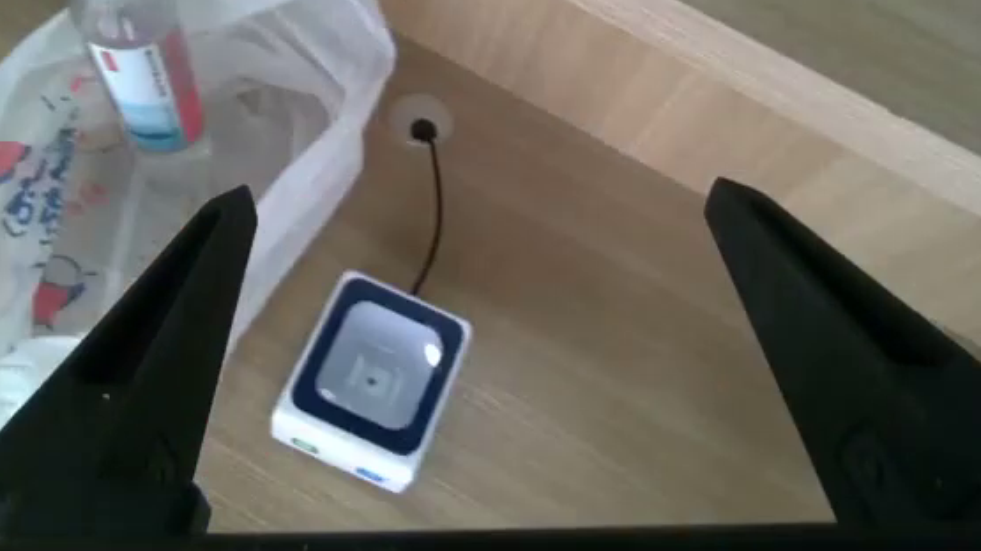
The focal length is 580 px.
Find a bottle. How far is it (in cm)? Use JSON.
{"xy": [122, 6], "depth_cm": 31.6}
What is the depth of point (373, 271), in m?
0.432
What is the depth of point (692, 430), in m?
0.425
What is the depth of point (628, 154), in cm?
47.9
